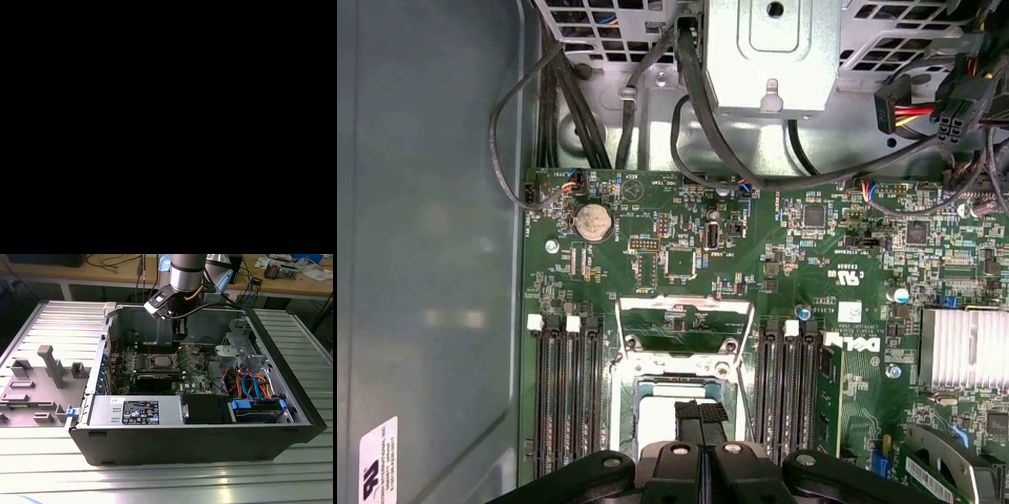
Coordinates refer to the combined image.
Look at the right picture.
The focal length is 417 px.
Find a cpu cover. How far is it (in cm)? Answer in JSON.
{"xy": [679, 363], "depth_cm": 22.5}
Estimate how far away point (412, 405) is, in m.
0.142
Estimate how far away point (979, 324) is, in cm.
22.4
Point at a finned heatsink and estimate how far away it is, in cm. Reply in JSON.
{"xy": [966, 352], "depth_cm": 22.3}
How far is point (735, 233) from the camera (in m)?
0.228
